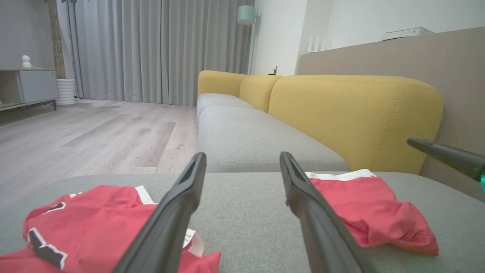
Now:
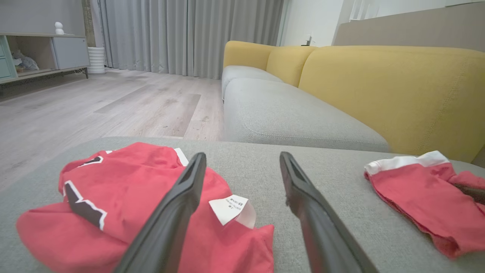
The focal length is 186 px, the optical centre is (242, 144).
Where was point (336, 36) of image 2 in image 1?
[297, 66]
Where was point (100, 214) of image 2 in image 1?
[61, 256]
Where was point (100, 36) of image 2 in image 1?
[70, 68]
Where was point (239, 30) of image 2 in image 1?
[212, 60]
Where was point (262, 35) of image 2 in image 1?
[234, 64]
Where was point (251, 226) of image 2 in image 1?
[200, 255]
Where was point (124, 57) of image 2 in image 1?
[95, 87]
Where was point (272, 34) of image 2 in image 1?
[243, 63]
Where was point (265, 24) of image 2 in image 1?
[236, 54]
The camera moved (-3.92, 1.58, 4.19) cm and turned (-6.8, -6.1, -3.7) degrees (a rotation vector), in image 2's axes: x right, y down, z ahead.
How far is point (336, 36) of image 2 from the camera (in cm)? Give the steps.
In image 1: (297, 66)
Lens distortion: small
Corrected for the turn = (297, 66) rotated by (6.8, 6.1, 3.7) degrees = (330, 39)
Shift in x = 330 - 336 = -6 px, too small to triangulate
Depth ≈ 159.5 cm
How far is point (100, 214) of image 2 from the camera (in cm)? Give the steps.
In image 1: (61, 256)
Lens distortion: too large to triangulate
Depth ≈ 13.1 cm
